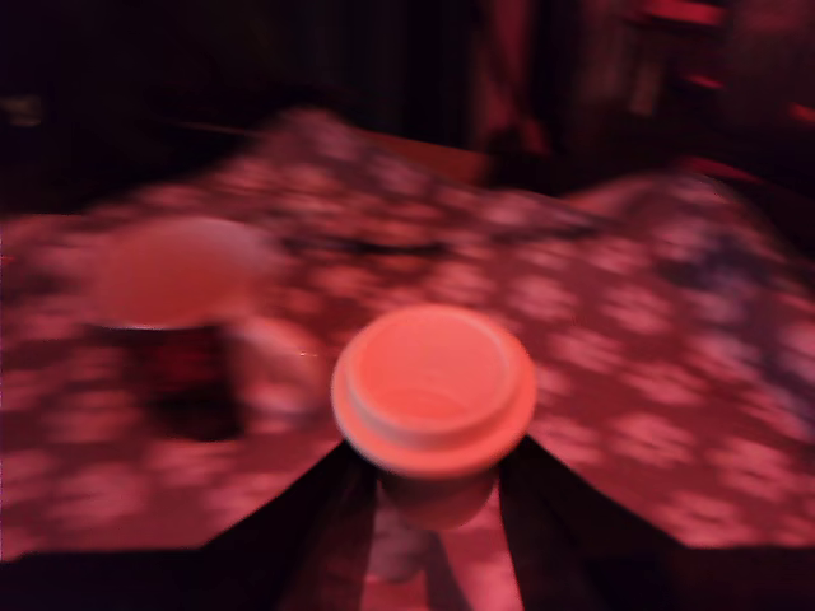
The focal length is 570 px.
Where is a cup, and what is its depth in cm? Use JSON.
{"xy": [434, 387], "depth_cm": 9.8}
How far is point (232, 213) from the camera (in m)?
0.37
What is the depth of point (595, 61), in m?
1.53
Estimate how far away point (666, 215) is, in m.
0.37
